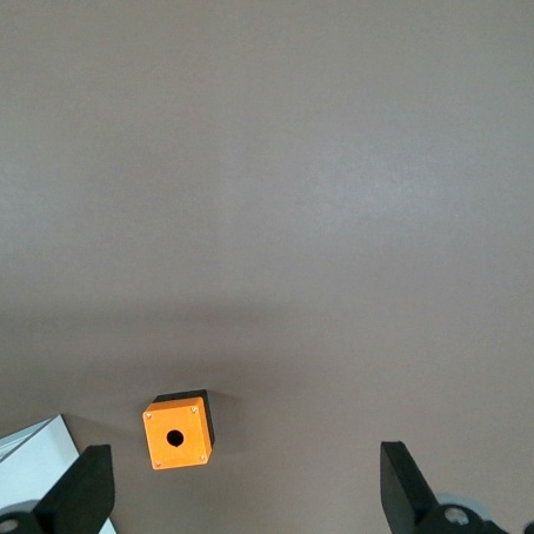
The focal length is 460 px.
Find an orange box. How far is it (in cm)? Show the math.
Pixel: (178, 426)
Edges: (174, 394), (184, 466)
Size in pixels = sqrt((184 - 174)^2 + (466 - 394)^2) = 73 px
True size ≈ 9.4 cm
Depth = focal length * true size / size in pixels = 460 * 9.4 / 73 = 59.2 cm
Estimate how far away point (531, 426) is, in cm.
62.6
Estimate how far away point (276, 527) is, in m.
0.66
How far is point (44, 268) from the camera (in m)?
0.62
